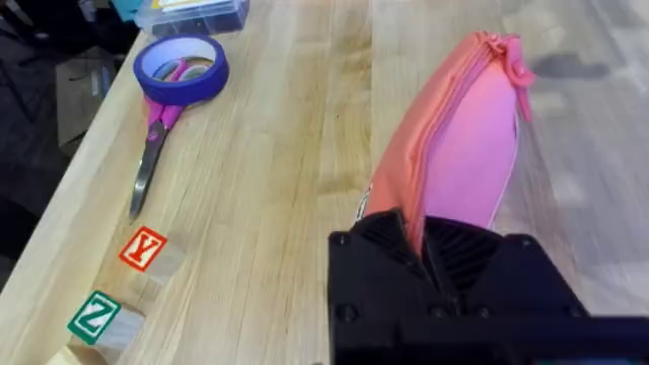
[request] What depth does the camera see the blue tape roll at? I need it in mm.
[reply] Close to 384 millimetres.
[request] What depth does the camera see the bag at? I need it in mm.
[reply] Close to 218 millimetres.
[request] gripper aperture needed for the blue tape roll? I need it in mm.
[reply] Something like 92 millimetres.
